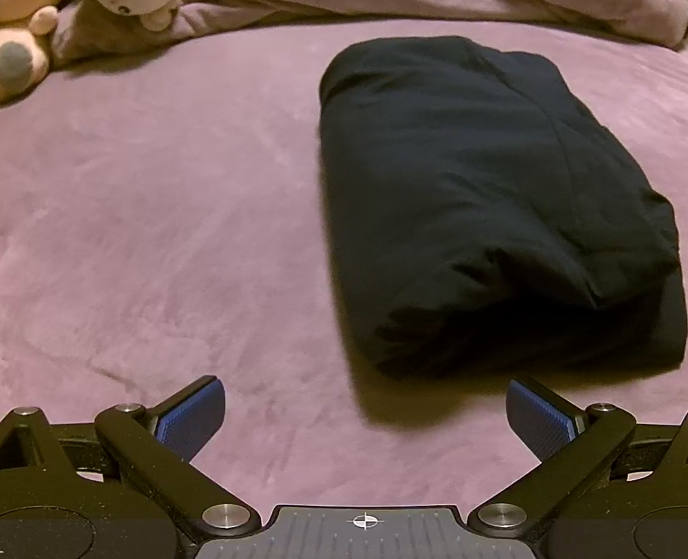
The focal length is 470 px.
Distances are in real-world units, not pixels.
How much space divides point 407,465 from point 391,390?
2.11 inches

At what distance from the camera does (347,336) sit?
1.109 ft

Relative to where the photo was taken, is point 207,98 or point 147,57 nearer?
point 207,98

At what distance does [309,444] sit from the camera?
0.959 feet

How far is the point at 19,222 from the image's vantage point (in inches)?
18.07

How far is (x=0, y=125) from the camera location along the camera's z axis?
2.129ft

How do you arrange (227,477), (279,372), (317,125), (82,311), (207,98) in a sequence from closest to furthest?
(227,477) < (279,372) < (82,311) < (317,125) < (207,98)

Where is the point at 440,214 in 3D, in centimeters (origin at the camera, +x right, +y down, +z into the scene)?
(5.4, -3.7, 26.0)

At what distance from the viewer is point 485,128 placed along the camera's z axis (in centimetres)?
31.3

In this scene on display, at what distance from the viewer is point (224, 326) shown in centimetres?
35.3

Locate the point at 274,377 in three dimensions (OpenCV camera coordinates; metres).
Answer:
(-0.049, 0.069, 0.322)

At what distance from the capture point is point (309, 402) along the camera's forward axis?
12.18 inches

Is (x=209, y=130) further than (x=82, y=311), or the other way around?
(x=209, y=130)

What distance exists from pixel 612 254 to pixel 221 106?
0.512 metres

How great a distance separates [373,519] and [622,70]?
0.776m

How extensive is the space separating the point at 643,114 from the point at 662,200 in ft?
1.097

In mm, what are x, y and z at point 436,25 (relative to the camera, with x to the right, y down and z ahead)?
(156, -436, 708)

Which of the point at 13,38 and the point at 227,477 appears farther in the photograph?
the point at 13,38

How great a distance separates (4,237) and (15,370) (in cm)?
20.3

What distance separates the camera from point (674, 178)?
1.386 feet

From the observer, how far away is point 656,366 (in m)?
0.288

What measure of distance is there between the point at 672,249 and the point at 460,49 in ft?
0.895

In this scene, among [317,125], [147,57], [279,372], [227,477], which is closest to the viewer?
[227,477]
